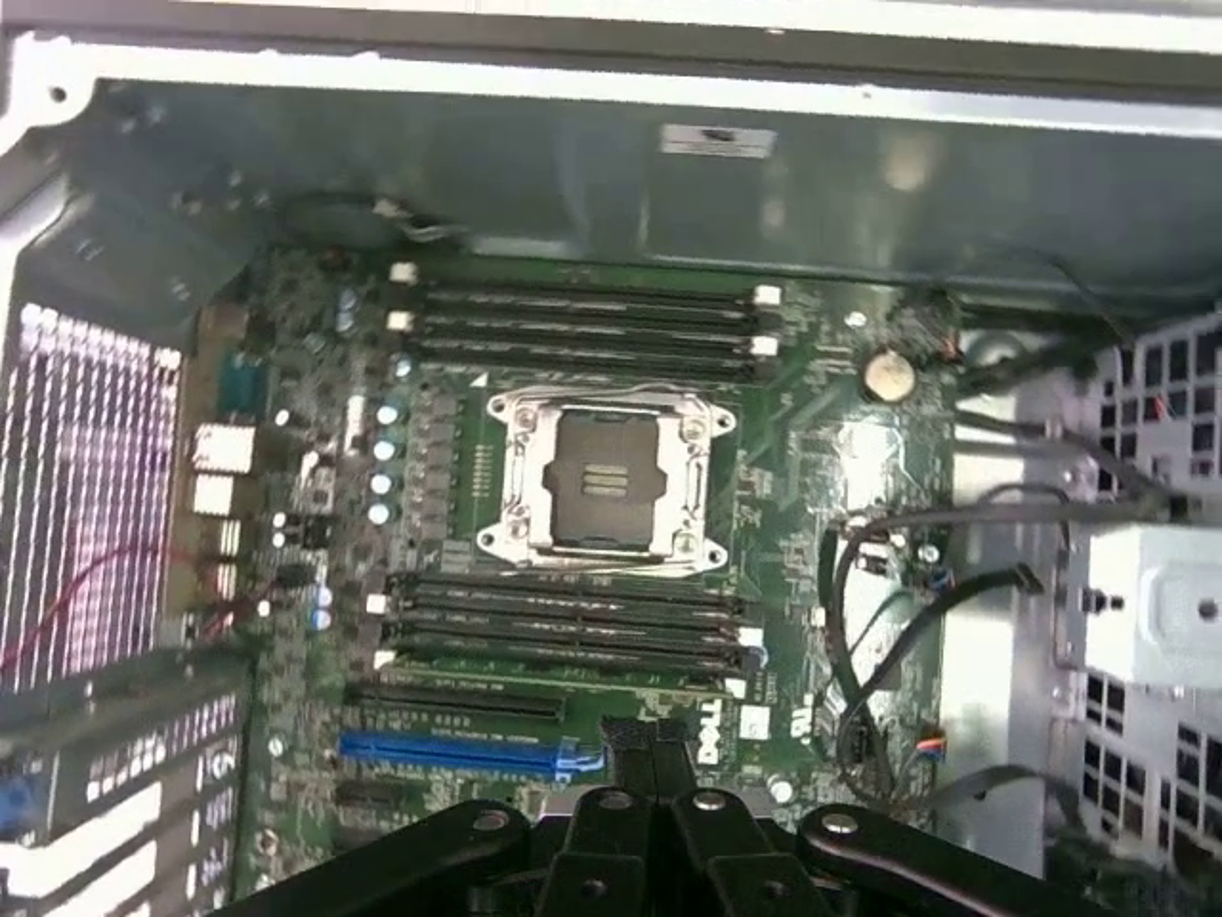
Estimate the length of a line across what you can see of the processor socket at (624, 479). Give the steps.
Actual size ≈ 8.3 cm
Opposite edges: (505, 472), (707, 485)
Apparent size = √((707 - 505)² + (485 - 472)²) = 202 px
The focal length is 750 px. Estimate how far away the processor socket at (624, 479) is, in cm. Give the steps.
Distance = focal length · actual size / apparent size = 750 · 8.3 / 202 = 30.8 cm
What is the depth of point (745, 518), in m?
0.31
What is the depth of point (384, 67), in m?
0.17
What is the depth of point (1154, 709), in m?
0.27
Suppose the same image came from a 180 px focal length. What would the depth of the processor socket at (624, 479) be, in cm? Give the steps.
Distance = focal length · actual size / apparent size = 180 · 8.3 / 202 = 7.4 cm
